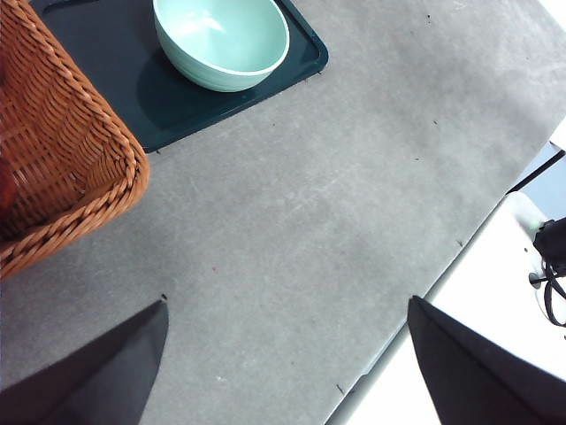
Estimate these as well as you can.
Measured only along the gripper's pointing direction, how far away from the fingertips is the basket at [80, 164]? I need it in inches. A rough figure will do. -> 7 inches
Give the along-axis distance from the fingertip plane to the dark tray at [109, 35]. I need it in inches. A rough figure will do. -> 11 inches
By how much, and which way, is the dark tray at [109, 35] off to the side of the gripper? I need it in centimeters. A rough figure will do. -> 16 centimeters left
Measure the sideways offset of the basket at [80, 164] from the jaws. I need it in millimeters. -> 151 millimeters left
